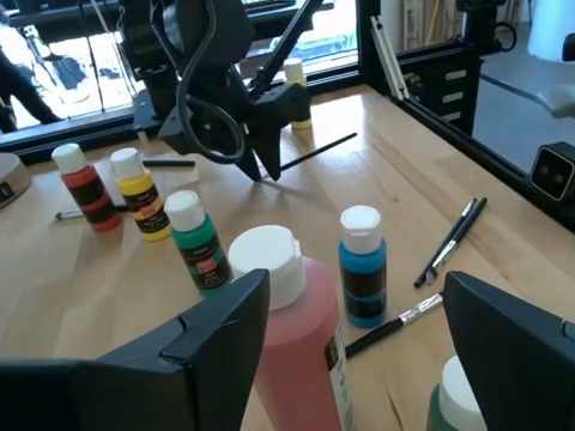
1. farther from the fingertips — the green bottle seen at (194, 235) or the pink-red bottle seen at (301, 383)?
the green bottle
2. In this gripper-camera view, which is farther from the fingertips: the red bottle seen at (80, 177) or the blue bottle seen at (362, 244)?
the red bottle
